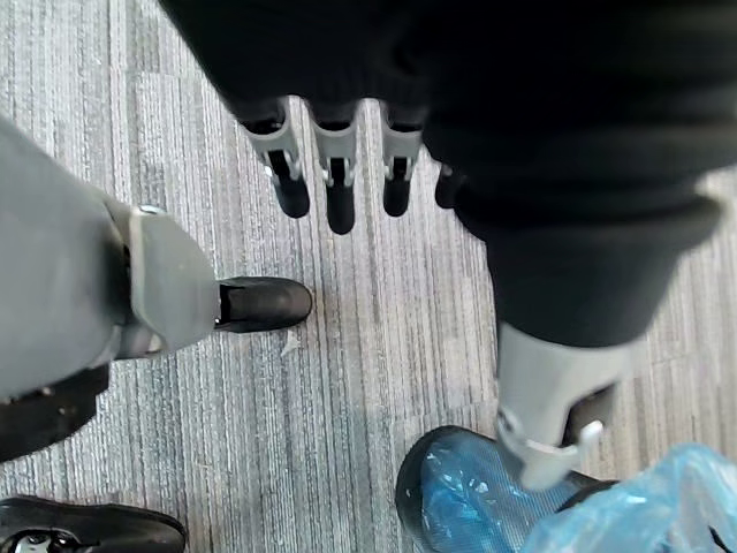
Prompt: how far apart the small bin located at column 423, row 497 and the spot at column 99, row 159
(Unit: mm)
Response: 571 mm.

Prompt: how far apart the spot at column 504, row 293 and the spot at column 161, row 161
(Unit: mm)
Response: 468 mm.

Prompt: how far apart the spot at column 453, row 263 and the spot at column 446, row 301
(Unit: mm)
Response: 62 mm.

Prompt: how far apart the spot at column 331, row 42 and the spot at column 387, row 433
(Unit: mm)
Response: 501 mm.

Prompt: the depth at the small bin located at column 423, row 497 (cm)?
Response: 47 cm.

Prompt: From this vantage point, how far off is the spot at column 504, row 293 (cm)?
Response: 7 cm.

